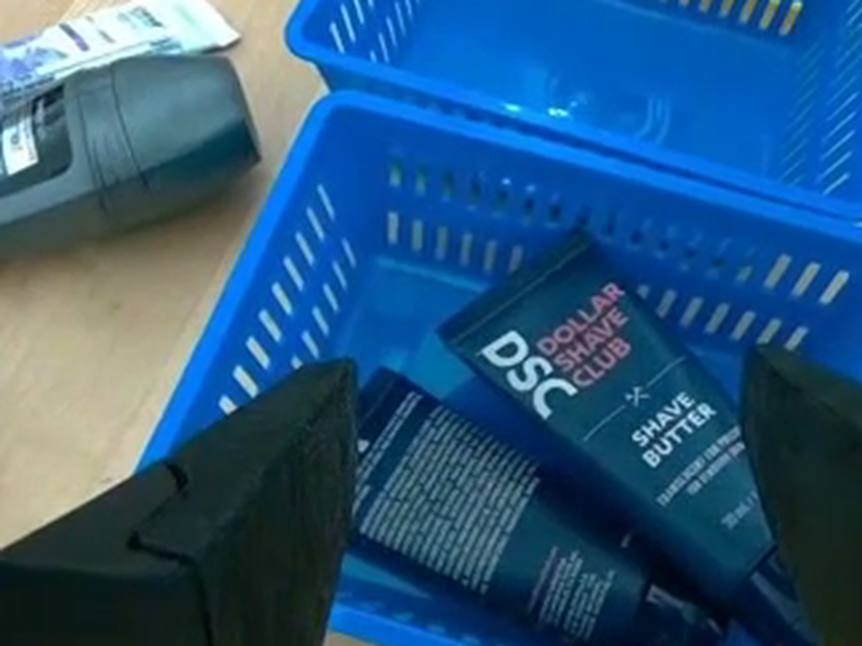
Getting the small tube at <166, 25> to the dark tube at <561, 340> means moving it which way on screen, right or left?
=> right
In image coordinates, must the small tube at <166, 25> move up or down to reach the dark tube at <561, 340>?
=> down
moving the gripper 0.1 m forward: do the fingertips end up past the small tube at <166, 25>? Return a boolean.
=> false
